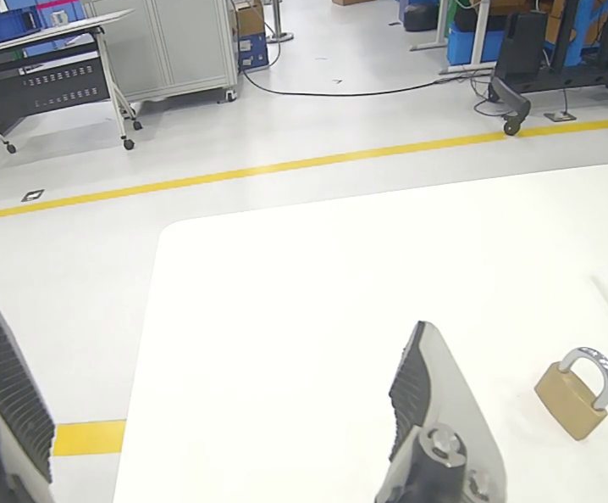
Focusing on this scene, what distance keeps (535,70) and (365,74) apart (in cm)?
115.6

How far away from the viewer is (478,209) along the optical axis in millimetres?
505

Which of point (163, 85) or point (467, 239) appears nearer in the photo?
point (467, 239)

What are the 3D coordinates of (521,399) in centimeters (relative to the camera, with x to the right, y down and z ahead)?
(16.1, 11.0, 31.9)

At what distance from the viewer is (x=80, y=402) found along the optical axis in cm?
108.0

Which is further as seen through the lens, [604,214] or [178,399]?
[604,214]

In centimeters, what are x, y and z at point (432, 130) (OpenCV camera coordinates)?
(68.5, -65.0, 246.5)

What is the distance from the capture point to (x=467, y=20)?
3155mm

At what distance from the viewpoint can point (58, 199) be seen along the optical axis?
2.123m

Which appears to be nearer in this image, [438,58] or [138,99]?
[138,99]

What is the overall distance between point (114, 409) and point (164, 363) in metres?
0.905

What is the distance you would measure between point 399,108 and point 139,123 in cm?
179.1

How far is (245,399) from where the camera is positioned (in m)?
0.318

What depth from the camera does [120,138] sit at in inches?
110.07

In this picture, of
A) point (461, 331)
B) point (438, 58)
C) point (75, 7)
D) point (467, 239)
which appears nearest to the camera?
point (461, 331)

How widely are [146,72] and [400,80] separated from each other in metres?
1.828

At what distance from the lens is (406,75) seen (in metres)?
3.212

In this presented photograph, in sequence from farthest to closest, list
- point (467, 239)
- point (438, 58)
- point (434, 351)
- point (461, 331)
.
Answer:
point (438, 58) → point (467, 239) → point (461, 331) → point (434, 351)

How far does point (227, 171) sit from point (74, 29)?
1.297 m

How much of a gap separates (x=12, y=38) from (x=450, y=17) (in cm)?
323.8

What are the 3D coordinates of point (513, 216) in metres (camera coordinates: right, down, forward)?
(0.224, -0.035, 0.492)

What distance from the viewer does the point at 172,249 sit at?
1.557ft

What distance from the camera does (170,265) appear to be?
1.477 feet
